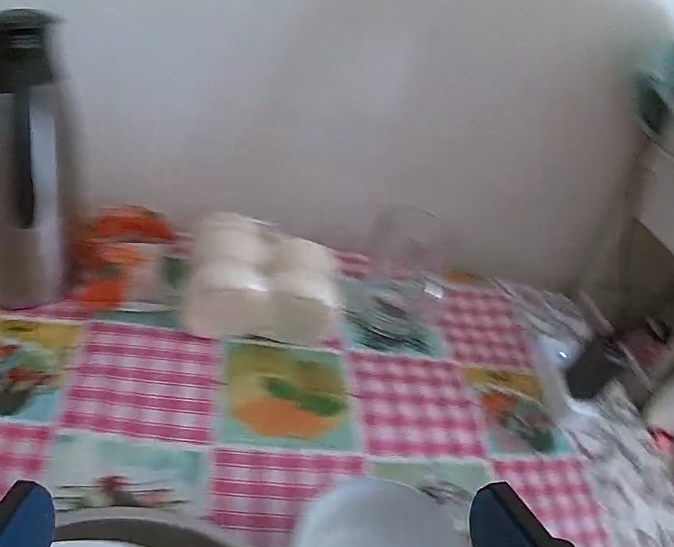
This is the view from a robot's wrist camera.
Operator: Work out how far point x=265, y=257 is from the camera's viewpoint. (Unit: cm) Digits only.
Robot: 46.3
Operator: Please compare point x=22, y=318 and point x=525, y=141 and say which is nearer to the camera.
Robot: point x=22, y=318
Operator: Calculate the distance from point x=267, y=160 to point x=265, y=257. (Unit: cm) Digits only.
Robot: 16.7
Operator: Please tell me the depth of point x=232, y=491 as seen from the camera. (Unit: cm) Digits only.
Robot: 32.1
